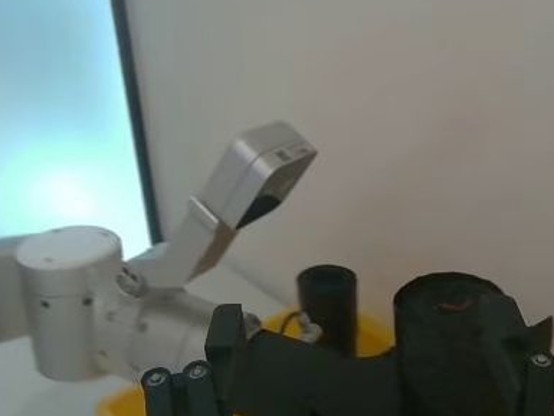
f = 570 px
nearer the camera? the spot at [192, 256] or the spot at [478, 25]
the spot at [192, 256]

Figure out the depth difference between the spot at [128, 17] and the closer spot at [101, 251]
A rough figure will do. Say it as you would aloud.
fifty-three centimetres

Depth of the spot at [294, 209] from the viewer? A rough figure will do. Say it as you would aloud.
sixty-four centimetres

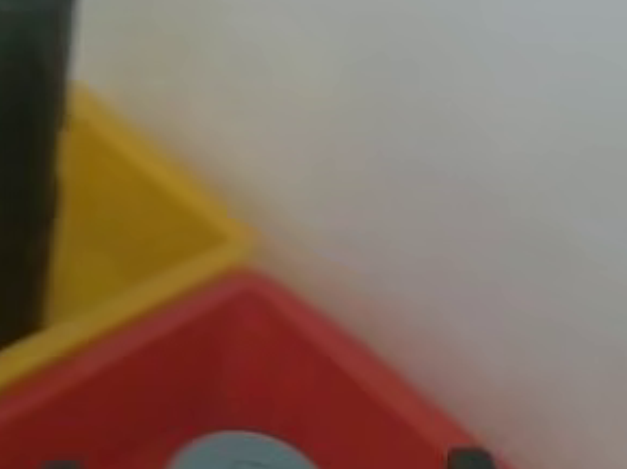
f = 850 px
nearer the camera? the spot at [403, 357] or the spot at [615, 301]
the spot at [615, 301]

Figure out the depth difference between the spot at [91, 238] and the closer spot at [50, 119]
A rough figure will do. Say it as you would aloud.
eleven centimetres

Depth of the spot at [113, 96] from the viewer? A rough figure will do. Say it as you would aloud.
forty-two centimetres

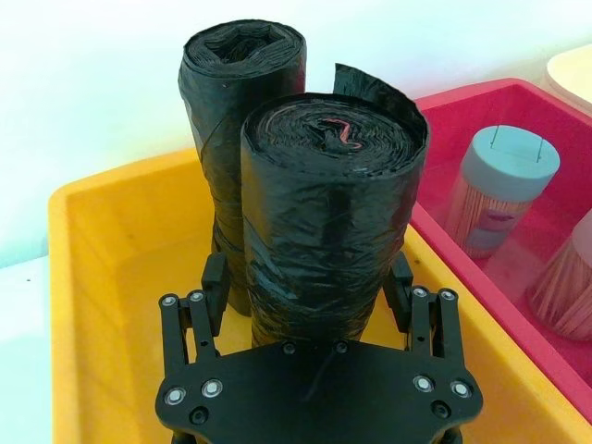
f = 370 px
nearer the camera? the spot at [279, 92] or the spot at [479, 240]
the spot at [279, 92]

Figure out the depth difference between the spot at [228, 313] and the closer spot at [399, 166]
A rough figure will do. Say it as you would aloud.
sixteen centimetres

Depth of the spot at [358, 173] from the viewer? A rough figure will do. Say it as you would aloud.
eight centimetres

